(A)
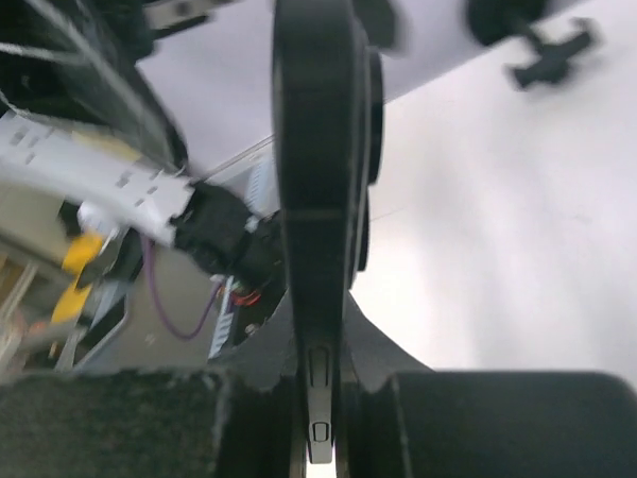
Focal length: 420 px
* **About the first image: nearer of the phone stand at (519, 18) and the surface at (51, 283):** The phone stand at (519, 18).
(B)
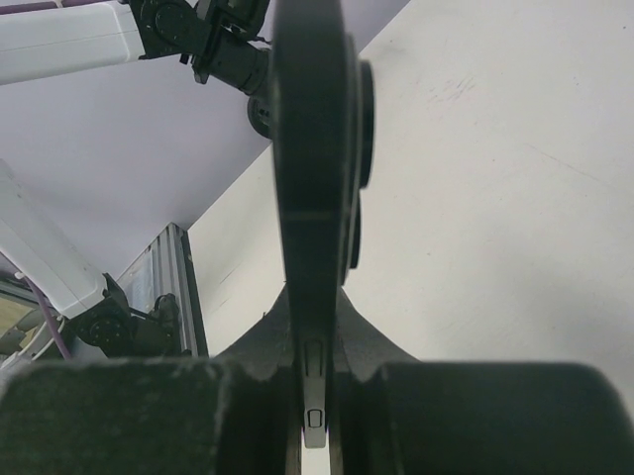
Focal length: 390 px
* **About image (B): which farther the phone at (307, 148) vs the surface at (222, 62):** The surface at (222, 62).
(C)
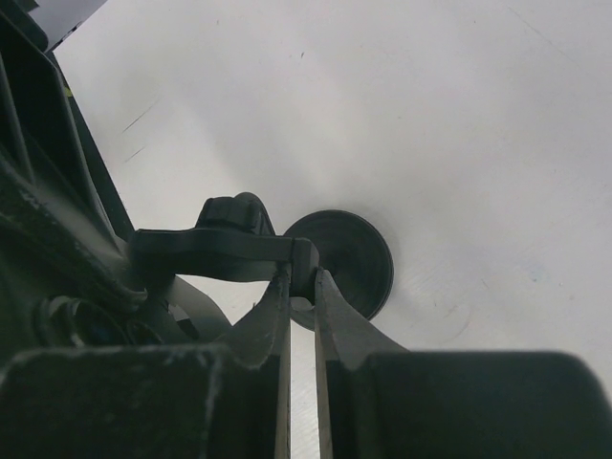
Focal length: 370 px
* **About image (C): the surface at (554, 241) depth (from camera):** 298 millimetres.
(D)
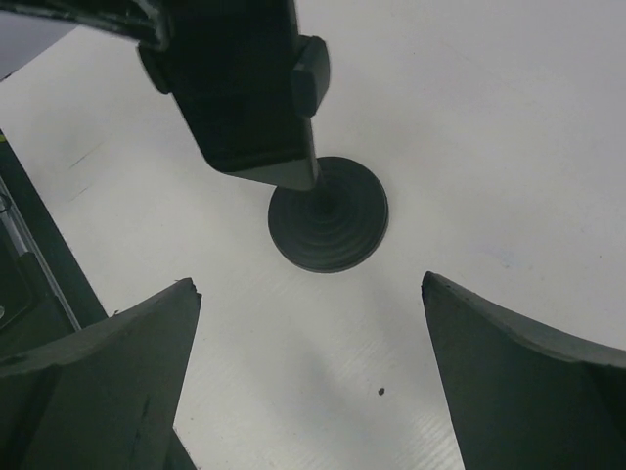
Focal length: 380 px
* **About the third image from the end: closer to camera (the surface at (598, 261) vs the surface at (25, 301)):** The surface at (598, 261).
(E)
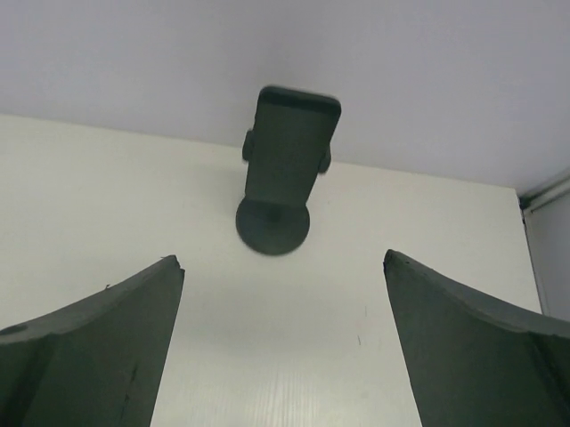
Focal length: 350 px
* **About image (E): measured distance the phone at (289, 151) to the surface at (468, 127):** 308 millimetres.
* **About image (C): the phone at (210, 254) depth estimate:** 131 millimetres.
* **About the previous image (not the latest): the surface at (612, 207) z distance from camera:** 318 millimetres.
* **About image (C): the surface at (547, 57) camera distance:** 327 millimetres.
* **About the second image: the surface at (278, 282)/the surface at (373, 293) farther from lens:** The surface at (278, 282).
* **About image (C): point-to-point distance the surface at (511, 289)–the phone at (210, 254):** 264 millimetres.
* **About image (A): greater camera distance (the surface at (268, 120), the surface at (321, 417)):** The surface at (268, 120).
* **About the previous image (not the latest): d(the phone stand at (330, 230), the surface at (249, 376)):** 142 millimetres.
